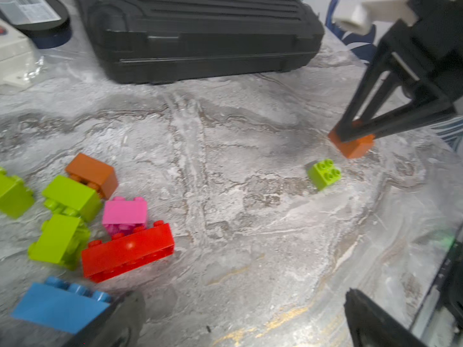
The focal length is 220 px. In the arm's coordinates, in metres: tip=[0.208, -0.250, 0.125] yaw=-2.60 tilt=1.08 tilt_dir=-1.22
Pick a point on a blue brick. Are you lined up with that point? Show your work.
Blue brick: pixel (57, 308)
Spot straight below the gripper: (201, 317)
Offset right in the picture ≈ -0.098 m
Offset up in the picture ≈ 0.002 m
Picture right, in the arm's axes = (cos(yaw), sin(yaw)) = (cos(-2.60), sin(-2.60)) = (-0.857, -0.516)
Picture up, in the arm's axes = (-sin(yaw), cos(yaw)) = (0.516, -0.857)
Move = offset right × picture right + offset up × picture up = -0.098 × (-0.857, -0.516) + 0.002 × (0.516, -0.857) = (0.085, 0.049) m
Goal = tip + move = (0.208, -0.250) + (0.085, 0.049) = (0.293, -0.201) m
Length of the move = √(0.085² + 0.049²) = 0.098 m
Lined up (within 0.02 m)? 0.098 ≥ 0.02, so no
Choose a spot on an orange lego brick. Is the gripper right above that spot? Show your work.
Orange lego brick: pixel (92, 172)
Spot straight below the gripper: (201, 317)
Offset right in the picture ≈ -0.110 m
Offset up in the picture ≈ 0.098 m
Picture right, in the arm's axes = (cos(yaw), sin(yaw)) = (cos(-2.60), sin(-2.60)) = (-0.857, -0.516)
Picture up, in the arm's axes = (-sin(yaw), cos(yaw)) = (0.516, -0.857)
Move = offset right × picture right + offset up × picture up = -0.110 × (-0.857, -0.516) + 0.098 × (0.516, -0.857) = (0.145, -0.027) m
Goal = tip + move = (0.208, -0.250) + (0.145, -0.027) = (0.353, -0.277) m
Length of the move = √(0.145² + (-0.027)²) = 0.147 m
Lined up (within 0.02 m)? 0.147 ≥ 0.02, so no
